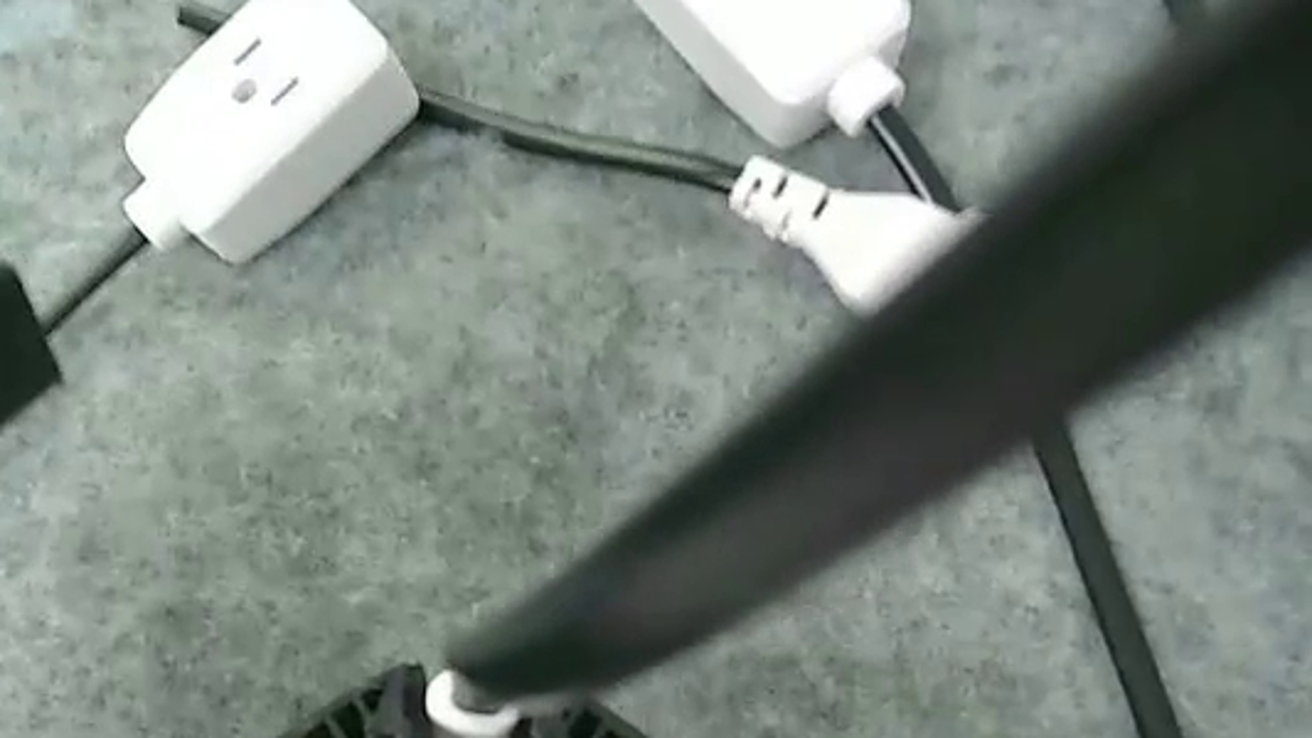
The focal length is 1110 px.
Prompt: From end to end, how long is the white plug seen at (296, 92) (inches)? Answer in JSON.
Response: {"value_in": 2.2}

